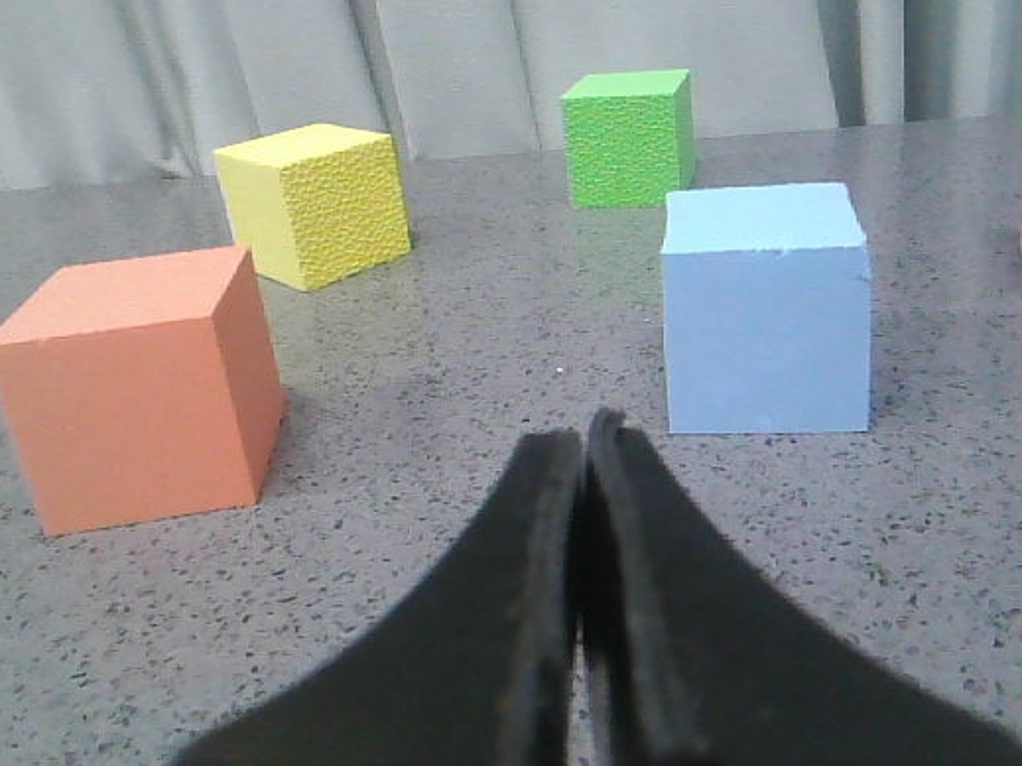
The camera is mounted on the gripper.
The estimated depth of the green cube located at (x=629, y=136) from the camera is 501 mm.
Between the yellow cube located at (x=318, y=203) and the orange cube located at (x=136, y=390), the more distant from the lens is the yellow cube.
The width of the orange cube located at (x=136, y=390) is 82 mm.
